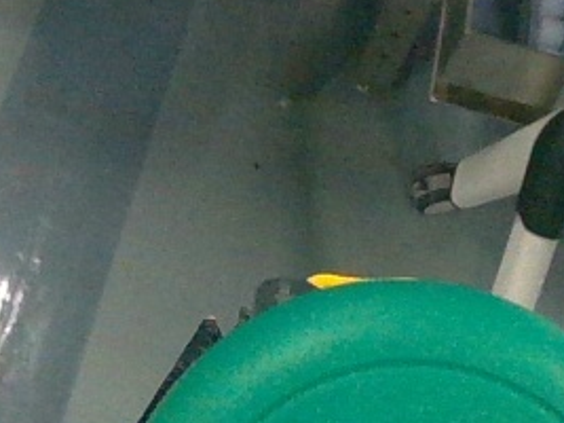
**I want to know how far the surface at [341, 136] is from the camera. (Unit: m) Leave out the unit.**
1.069

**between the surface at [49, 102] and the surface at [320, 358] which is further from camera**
surface at [49, 102]

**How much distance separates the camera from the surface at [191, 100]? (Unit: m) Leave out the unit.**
1.055

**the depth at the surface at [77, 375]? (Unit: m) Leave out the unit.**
0.915

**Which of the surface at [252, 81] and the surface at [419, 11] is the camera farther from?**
surface at [252, 81]

